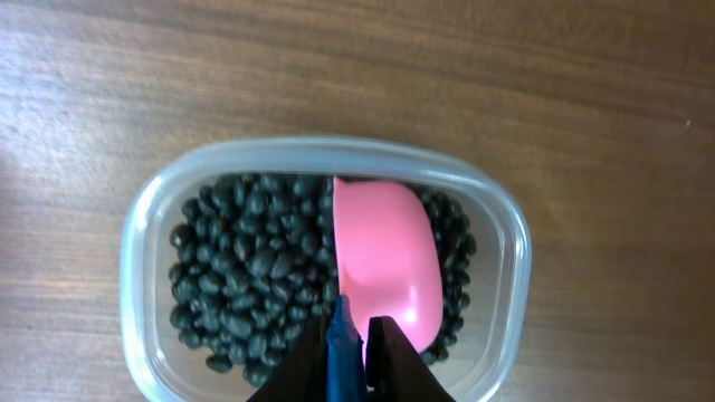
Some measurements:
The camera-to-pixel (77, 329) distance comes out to 203 mm.
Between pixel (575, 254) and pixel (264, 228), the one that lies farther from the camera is pixel (575, 254).
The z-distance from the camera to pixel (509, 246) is 157 mm.
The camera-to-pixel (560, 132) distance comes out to 219 mm.
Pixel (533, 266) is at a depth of 232 mm.
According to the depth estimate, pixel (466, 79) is 207 mm from the camera.
